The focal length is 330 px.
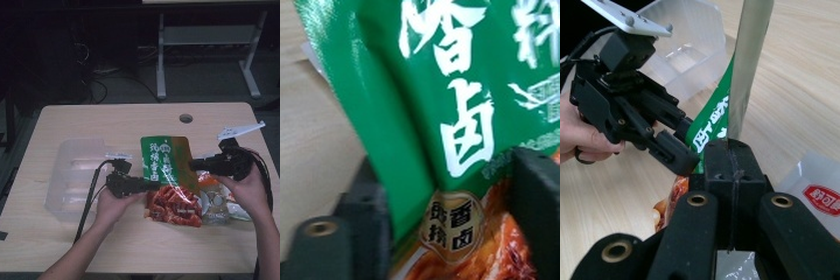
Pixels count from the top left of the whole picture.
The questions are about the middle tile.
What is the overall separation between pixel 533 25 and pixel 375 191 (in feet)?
0.208

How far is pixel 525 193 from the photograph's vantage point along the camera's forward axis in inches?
3.47

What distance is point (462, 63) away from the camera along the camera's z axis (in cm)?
8.5

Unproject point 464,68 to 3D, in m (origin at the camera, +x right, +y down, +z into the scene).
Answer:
(0.011, -0.018, 0.085)

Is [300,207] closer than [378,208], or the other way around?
[378,208]

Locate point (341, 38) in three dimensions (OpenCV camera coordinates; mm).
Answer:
(-16, -21, 71)

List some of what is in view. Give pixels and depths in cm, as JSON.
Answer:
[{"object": "bag", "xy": [461, 84], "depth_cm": 8.6}]

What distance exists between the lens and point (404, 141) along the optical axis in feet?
0.270

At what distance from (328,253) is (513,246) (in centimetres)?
6.0

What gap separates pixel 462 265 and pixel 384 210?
34mm

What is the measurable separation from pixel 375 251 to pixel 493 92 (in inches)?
2.04

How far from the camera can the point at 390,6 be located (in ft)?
0.238

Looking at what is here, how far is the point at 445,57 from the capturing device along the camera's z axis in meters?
0.082

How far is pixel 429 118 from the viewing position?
8.1cm

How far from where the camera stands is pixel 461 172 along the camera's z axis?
8.9 cm

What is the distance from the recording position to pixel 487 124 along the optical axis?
3.62 inches

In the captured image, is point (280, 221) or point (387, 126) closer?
point (387, 126)

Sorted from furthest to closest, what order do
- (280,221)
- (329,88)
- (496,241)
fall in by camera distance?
(329,88)
(280,221)
(496,241)
